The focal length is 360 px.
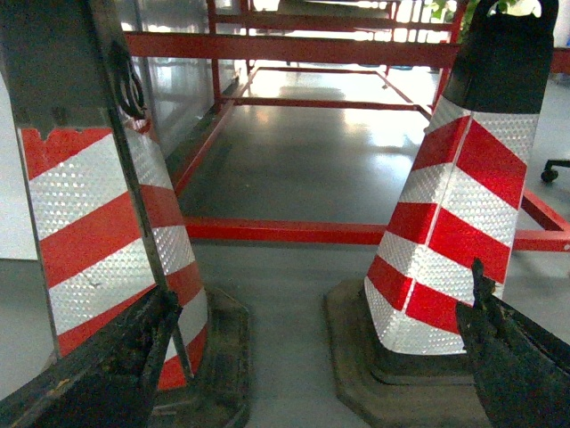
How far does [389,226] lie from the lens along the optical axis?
66.0cm

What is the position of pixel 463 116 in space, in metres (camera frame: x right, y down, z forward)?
(0.222, -0.138, 0.467)

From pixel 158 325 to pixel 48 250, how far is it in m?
0.417

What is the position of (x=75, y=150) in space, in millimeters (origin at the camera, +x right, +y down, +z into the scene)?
(-229, -76, 377)

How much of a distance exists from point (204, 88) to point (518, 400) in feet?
6.177

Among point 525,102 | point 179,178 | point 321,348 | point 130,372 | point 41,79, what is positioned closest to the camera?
point 130,372

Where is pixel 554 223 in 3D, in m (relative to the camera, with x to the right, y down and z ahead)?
(0.676, 0.003, 0.925)

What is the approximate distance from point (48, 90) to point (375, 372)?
24.83 inches

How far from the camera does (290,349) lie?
0.721m

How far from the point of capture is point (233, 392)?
0.585m

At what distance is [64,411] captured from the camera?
0.208ft

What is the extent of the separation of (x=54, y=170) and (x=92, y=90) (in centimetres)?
9.8

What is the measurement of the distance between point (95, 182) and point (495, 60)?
490 millimetres

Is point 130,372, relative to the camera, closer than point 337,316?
Yes

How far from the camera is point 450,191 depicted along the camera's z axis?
500 millimetres

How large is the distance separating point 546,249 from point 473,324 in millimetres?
958

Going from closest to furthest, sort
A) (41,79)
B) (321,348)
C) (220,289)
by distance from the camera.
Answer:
(41,79) < (321,348) < (220,289)

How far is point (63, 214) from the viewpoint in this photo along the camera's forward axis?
15.90 inches

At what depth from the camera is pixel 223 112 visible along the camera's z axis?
169.3 cm

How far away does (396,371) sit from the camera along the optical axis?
2.078 ft

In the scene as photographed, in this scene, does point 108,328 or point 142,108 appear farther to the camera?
point 142,108

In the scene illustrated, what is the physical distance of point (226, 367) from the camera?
621 mm
